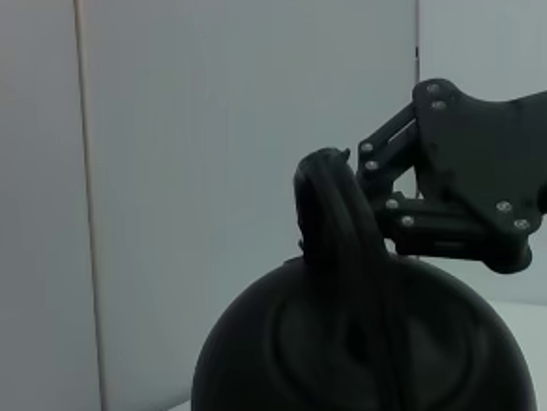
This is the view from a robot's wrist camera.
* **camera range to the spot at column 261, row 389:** 37.9 cm
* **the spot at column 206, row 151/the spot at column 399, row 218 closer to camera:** the spot at column 399, row 218
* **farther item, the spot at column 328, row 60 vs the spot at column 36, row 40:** the spot at column 328, row 60
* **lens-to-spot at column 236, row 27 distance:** 74.2 cm
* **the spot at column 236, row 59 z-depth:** 74.4 cm
